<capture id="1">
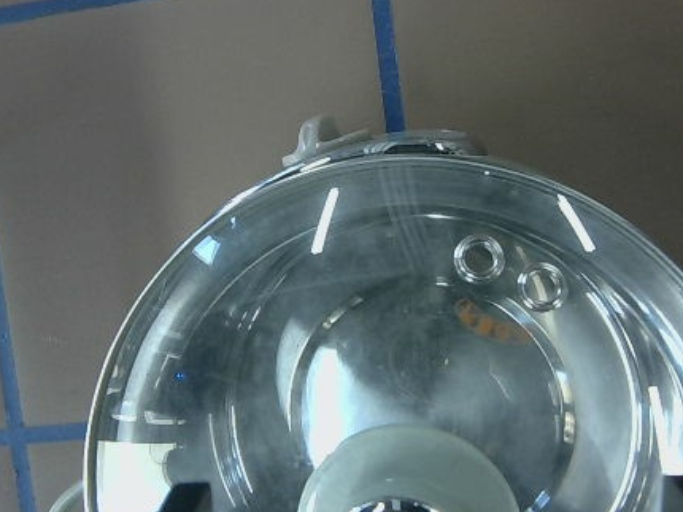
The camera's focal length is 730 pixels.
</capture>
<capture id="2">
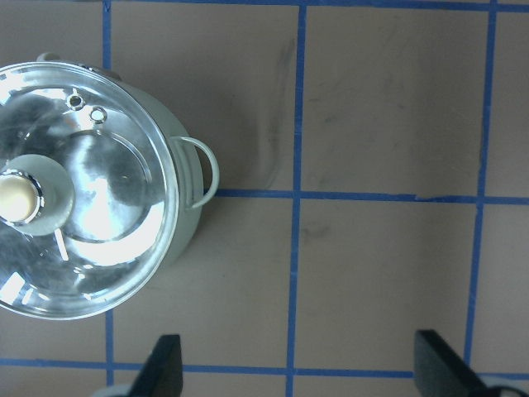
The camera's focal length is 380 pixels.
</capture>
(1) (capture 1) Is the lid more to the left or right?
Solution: right
